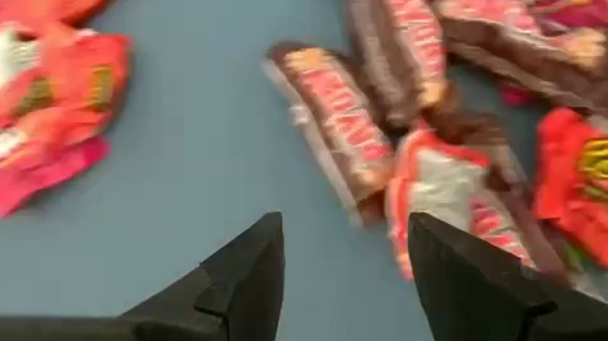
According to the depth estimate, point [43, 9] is 9.1 inches from the camera.
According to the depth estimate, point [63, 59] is 8.9 inches from the camera.
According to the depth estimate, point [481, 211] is 6.8 inches from the camera.
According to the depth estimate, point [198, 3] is 9.3 inches from the camera.
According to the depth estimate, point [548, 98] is 6.9 inches from the camera.
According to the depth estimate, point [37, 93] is 8.8 inches from the camera.
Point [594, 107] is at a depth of 6.5 inches.
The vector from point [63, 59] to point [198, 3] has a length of 3.2 inches.
